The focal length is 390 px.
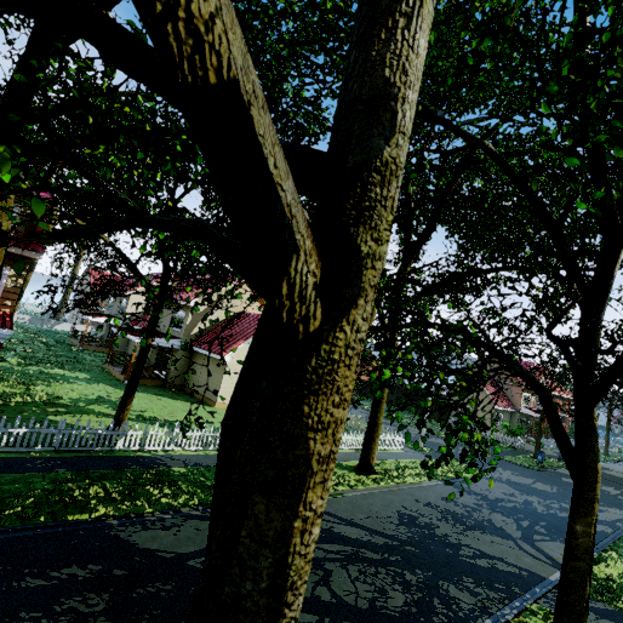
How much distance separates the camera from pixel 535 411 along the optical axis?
153 feet

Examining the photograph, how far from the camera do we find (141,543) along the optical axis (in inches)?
374

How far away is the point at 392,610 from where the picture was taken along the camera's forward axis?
8985 mm

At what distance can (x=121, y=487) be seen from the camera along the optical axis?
1188 cm

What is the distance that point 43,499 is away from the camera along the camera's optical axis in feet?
33.9

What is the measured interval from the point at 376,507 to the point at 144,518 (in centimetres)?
844

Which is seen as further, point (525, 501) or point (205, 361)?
point (205, 361)

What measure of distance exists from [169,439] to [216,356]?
1007 cm

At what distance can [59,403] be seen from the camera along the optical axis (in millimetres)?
18748

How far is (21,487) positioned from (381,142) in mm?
12995

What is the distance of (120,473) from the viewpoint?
1284cm

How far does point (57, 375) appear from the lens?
2457cm

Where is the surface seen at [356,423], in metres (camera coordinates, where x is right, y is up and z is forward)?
(3.51, -8.45, 29.46)

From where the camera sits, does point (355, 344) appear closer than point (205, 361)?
Yes

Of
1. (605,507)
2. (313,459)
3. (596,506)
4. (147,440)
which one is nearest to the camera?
(313,459)

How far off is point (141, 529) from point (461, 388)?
28.3 ft

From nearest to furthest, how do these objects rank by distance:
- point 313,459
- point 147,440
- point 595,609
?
point 313,459
point 595,609
point 147,440

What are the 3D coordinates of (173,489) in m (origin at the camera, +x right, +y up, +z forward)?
(-4.34, -5.63, 12.65)

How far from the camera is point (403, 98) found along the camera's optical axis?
2.16m

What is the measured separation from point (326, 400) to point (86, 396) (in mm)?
22684

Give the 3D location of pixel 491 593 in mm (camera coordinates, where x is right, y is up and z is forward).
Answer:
(4952, -7703, 10647)

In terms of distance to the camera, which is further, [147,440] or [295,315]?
[147,440]

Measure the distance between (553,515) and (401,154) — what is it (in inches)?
910
